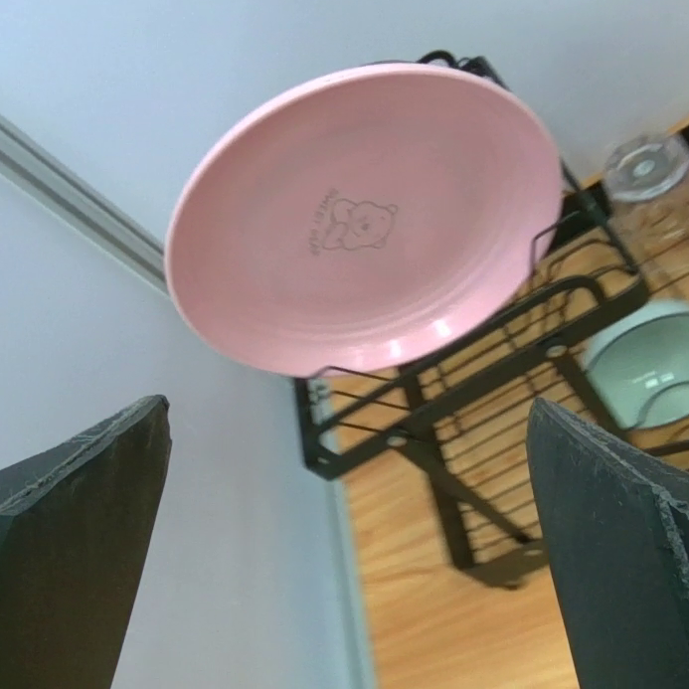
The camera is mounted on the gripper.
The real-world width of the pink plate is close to 197 mm.
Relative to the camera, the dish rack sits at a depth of 335 mm.
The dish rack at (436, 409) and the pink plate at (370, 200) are 113 mm apart.
